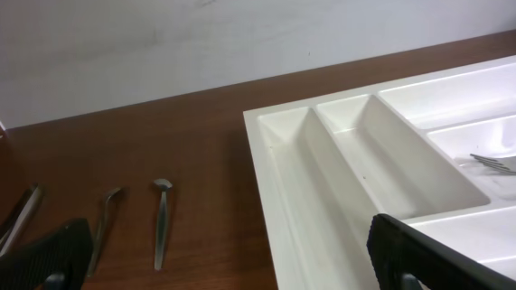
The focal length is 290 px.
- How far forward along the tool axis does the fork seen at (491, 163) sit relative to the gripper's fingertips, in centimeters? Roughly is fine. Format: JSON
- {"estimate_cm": 19}
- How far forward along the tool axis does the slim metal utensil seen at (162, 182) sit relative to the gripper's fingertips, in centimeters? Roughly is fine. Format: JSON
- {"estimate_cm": 25}
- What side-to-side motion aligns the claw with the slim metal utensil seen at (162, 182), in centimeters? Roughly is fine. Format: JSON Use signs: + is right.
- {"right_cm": -9}
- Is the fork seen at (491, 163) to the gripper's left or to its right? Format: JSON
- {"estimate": "right"}
